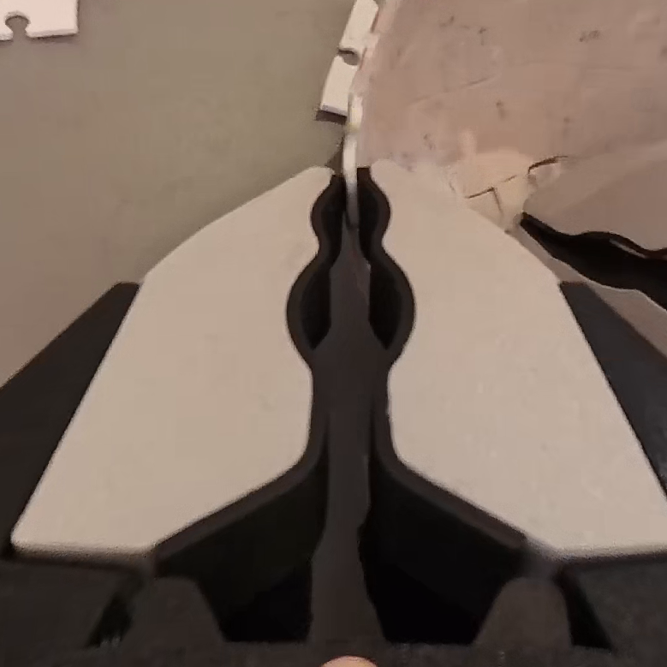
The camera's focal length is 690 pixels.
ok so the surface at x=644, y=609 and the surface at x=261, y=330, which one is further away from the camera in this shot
surface at x=261, y=330

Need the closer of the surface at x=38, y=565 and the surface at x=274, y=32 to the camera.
surface at x=38, y=565

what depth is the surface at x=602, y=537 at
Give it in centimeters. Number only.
6.7

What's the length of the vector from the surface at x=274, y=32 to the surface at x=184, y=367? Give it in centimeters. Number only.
13.1

